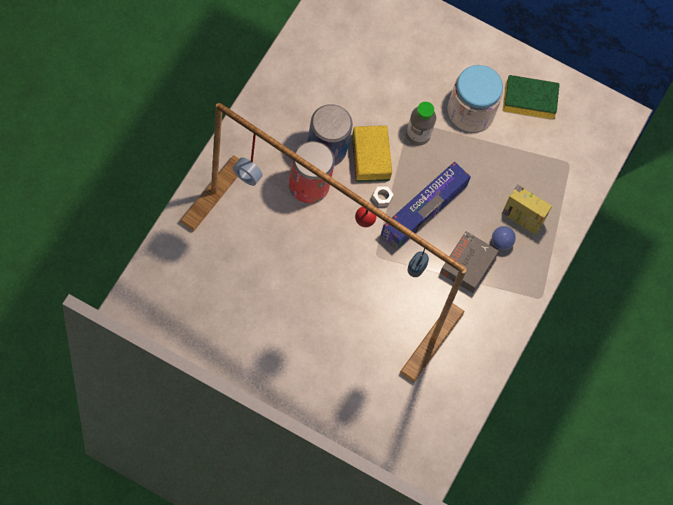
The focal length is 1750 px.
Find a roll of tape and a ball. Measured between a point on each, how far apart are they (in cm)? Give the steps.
Roll of tape: at (247, 171), depth: about 288.9 cm
Ball: at (503, 238), depth: about 309.1 cm
Offset in the image plane: about 45.5 cm
Depth offset = 309.1 - 288.9 = 20.2 cm
Straight-line distance = sqrt(offset in the image plane^2 + depth offset^2) = sqrt(45.5^2 + 20.2^2) = 49.8 cm
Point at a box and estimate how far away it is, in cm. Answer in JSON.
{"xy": [427, 203], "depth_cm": 310.0}
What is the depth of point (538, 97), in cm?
321.6
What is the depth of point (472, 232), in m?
3.13
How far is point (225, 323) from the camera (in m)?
3.03
